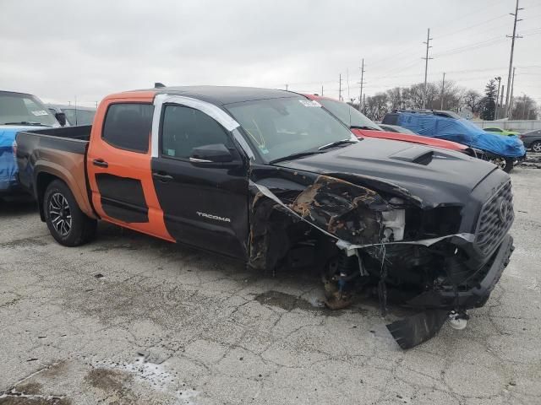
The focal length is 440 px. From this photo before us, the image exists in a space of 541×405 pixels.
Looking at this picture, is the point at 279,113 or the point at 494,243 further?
the point at 279,113

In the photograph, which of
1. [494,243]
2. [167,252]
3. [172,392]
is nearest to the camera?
[172,392]

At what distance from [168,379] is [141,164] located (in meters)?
2.19

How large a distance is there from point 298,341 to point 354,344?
39 cm

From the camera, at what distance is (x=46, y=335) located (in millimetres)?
3281

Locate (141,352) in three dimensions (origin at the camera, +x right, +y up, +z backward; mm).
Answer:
(-883, -1028, -3049)

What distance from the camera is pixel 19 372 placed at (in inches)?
111

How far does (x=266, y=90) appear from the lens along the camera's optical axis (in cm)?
465

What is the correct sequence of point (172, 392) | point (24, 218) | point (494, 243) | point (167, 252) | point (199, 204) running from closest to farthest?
point (172, 392) < point (494, 243) < point (199, 204) < point (167, 252) < point (24, 218)

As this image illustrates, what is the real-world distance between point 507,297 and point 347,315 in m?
1.51

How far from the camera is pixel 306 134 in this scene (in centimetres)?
413

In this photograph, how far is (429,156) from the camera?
138 inches

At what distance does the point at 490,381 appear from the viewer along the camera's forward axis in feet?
8.92

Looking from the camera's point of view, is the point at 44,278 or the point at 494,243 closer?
the point at 494,243

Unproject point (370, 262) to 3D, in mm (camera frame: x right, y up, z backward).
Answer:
(732, -442, -3252)

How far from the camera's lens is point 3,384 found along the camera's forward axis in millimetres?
2711

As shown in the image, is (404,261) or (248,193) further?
(248,193)

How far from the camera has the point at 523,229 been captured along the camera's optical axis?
6.20 metres

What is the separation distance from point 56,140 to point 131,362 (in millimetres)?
3289

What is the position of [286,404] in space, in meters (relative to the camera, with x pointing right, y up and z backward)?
(0.09, -1.15, -2.52)

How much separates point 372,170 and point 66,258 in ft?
11.8

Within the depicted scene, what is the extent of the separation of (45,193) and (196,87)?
2477 mm

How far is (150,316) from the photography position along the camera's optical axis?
356 cm
